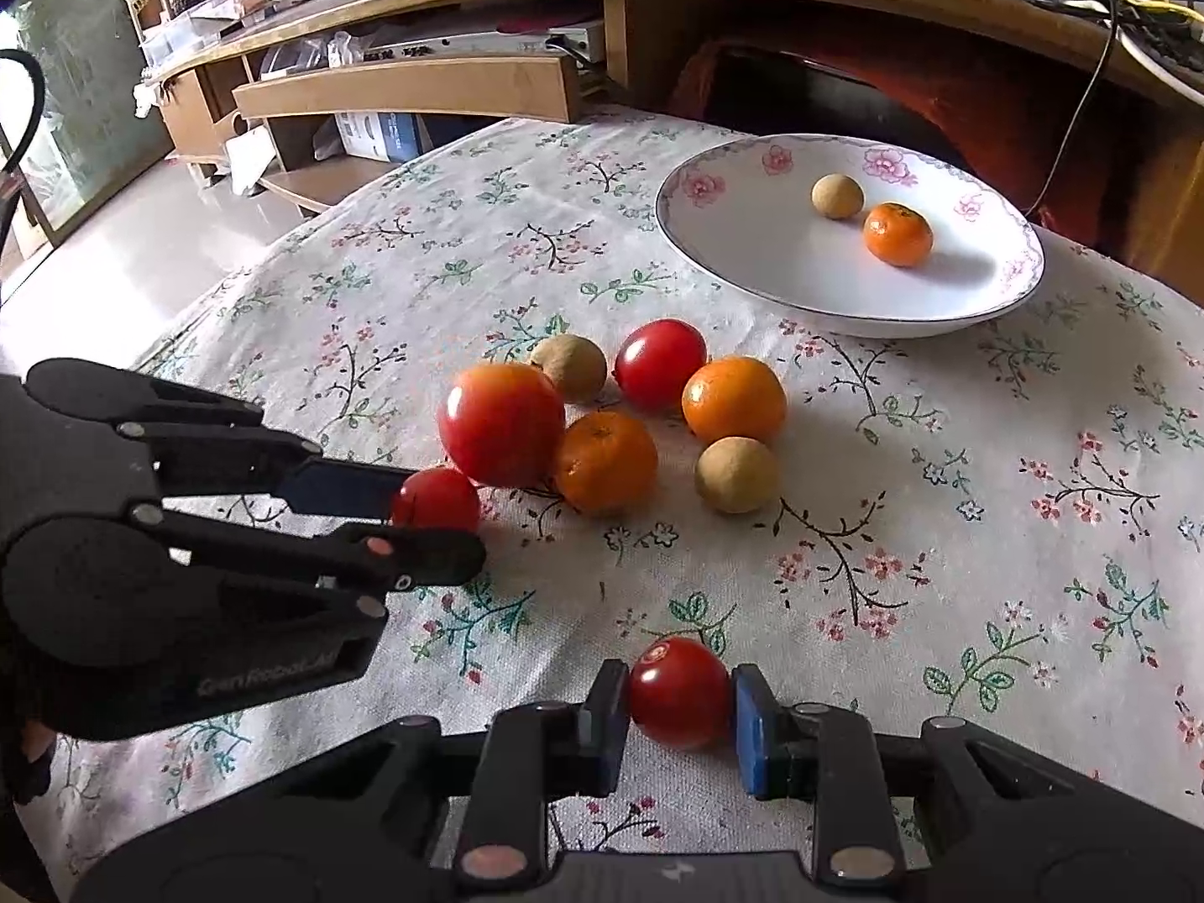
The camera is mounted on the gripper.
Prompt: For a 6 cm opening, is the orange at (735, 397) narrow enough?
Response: Yes.

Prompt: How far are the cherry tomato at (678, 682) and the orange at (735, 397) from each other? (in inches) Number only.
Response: 4

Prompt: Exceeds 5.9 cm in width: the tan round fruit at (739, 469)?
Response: No.

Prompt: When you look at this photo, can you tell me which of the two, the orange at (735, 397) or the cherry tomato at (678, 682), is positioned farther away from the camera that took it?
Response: orange

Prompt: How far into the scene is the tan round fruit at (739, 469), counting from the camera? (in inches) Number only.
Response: 7

